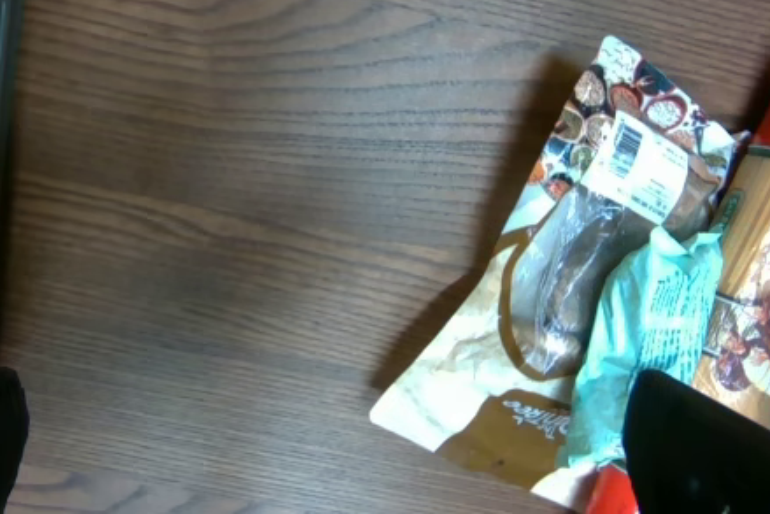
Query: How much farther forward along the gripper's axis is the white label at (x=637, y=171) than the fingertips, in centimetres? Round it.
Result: about 18 centimetres
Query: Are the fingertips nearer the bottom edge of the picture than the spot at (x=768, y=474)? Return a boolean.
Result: false
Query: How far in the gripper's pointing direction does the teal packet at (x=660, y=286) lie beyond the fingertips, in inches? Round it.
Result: about 6 inches
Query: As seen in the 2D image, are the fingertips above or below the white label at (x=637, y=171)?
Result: below
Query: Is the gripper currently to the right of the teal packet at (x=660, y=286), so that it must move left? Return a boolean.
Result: false
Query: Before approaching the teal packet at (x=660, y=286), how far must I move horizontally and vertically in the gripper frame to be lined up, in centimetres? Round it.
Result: 16 centimetres to the right / 8 centimetres down
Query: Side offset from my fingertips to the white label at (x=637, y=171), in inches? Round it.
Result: 6 inches to the right
